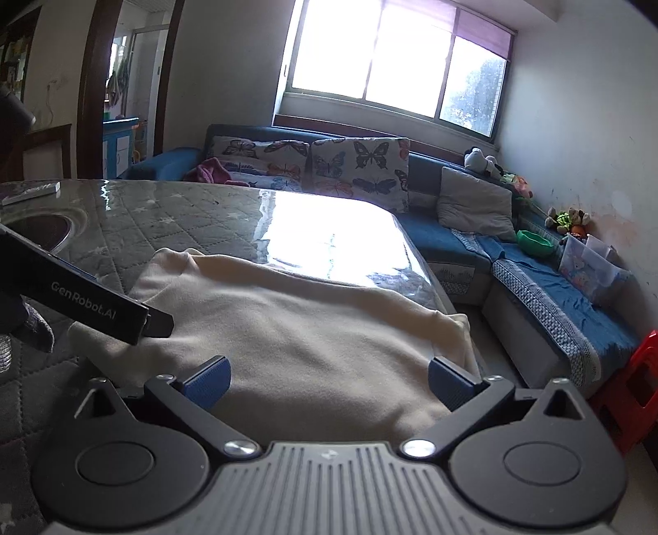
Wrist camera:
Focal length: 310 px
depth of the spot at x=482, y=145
8.0 feet

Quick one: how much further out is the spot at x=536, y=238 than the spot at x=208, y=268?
4.5 feet

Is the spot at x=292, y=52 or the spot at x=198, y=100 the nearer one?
the spot at x=198, y=100

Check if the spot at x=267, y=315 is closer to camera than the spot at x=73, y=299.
nope

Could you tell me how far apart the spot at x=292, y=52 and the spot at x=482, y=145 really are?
6.3 feet

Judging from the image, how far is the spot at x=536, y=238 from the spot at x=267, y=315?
6.6 feet

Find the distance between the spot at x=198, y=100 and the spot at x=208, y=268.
6.5 feet

